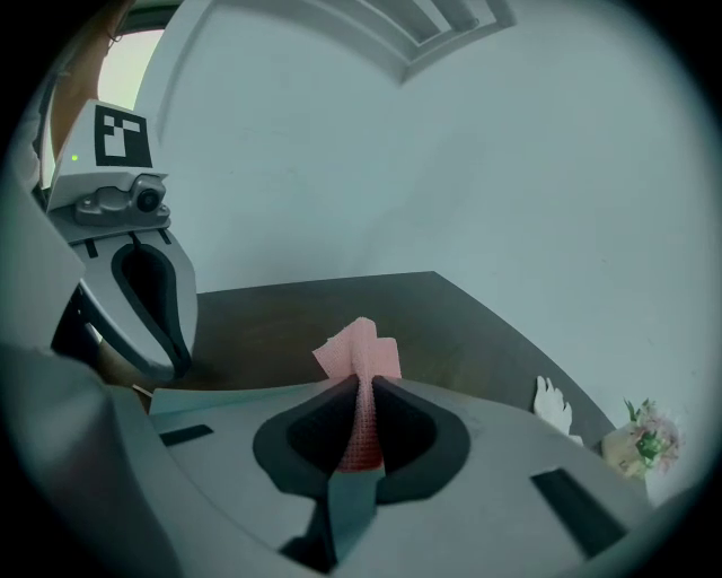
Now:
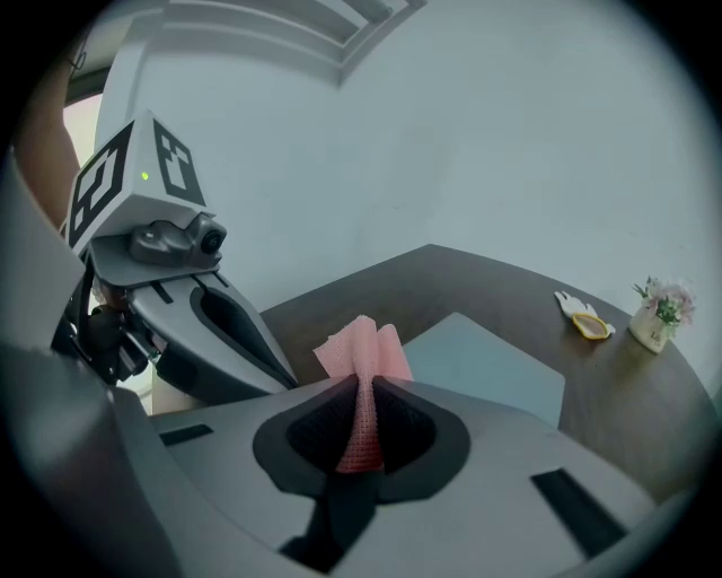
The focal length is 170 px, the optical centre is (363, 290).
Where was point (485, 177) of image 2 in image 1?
[516, 222]
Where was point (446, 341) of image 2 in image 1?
hidden
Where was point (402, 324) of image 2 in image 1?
hidden
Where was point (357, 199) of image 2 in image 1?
[380, 201]
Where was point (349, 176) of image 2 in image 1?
[380, 175]
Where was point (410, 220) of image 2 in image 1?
[423, 240]
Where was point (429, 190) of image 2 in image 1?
[452, 215]
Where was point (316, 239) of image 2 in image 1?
[326, 228]
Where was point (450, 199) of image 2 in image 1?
[471, 232]
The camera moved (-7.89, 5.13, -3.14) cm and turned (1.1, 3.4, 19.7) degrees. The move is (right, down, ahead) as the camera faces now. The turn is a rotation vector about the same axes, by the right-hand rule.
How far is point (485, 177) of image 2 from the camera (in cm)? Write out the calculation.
In image 1: (516, 222)
Lens distortion: too large to triangulate
Depth by eye ≈ 45.5 cm
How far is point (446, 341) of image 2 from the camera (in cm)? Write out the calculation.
In image 1: hidden, so can't triangulate
Depth by eye ≈ 16.7 cm
